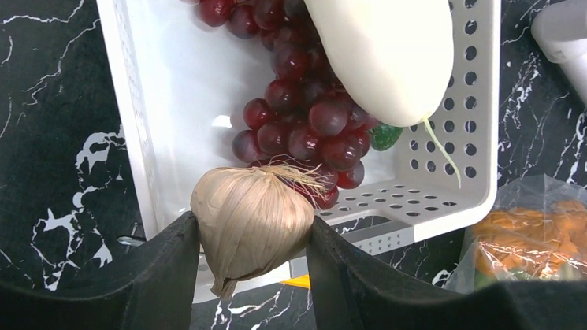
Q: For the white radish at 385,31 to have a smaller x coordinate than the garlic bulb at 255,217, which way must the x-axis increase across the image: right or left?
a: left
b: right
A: a
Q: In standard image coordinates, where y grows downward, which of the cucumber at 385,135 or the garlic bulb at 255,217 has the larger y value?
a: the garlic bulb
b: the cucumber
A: a
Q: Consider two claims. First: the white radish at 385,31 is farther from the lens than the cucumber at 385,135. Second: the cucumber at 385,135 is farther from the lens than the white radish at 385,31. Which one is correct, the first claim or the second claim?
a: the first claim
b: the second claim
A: b
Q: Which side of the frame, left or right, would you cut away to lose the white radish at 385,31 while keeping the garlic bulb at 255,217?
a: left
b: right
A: b
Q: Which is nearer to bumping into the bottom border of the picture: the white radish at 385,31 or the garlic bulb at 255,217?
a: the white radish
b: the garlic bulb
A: b
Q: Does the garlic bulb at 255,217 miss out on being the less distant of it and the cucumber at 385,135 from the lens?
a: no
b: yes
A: a
